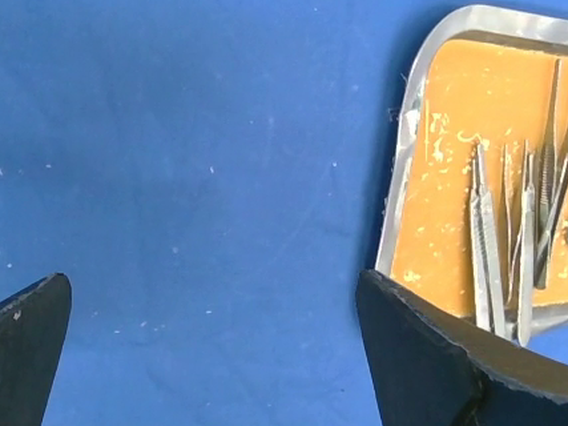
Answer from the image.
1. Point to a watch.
This photo doesn't show any watch.
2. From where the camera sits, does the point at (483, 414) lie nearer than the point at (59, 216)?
Yes.
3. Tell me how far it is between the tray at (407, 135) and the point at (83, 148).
That's roughly 149 millimetres.
